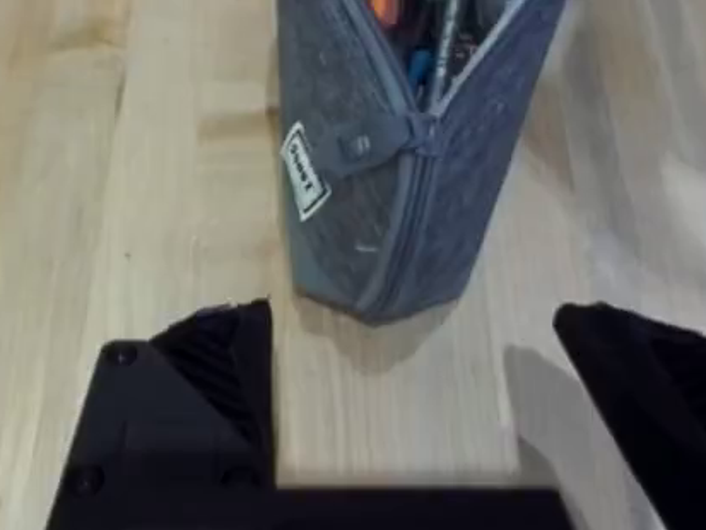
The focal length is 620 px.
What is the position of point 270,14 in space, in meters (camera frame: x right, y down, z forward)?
(-0.046, -0.140, 0.346)

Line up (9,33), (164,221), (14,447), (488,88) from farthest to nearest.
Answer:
(9,33) → (164,221) → (14,447) → (488,88)

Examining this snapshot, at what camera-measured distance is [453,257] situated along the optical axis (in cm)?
25.5

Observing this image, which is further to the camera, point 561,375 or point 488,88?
point 561,375

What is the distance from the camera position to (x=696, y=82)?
0.33 metres

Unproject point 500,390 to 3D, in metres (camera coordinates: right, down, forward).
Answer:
(0.061, 0.053, 0.270)

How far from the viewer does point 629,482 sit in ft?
0.84

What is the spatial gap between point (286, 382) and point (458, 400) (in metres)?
0.07

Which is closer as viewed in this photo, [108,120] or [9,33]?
[108,120]

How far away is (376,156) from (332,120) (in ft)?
0.10

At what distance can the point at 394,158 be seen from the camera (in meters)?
0.21

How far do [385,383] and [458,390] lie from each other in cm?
3.1

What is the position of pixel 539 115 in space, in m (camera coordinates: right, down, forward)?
(0.091, -0.074, 0.324)

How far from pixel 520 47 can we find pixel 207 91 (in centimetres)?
16.4

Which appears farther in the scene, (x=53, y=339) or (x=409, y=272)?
(x=53, y=339)

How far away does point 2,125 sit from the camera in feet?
1.03

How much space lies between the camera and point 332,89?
23.3cm

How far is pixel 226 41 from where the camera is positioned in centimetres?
33.8

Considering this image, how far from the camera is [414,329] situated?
0.28 m

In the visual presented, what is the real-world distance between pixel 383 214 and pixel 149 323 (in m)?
0.12

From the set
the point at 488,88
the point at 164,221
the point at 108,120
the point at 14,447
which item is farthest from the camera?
the point at 108,120

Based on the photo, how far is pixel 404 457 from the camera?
25.8 cm

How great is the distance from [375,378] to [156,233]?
0.409 ft
